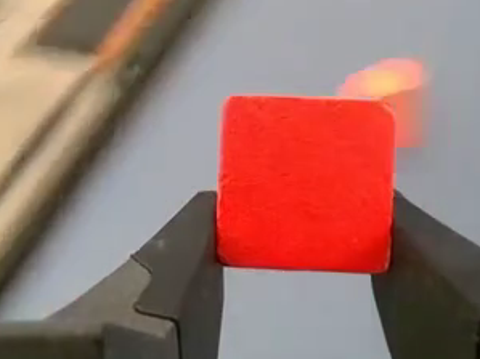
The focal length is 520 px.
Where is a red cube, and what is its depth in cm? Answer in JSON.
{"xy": [305, 183], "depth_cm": 8.7}
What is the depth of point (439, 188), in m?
0.342
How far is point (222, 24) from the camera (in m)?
0.517
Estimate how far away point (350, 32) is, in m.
0.456
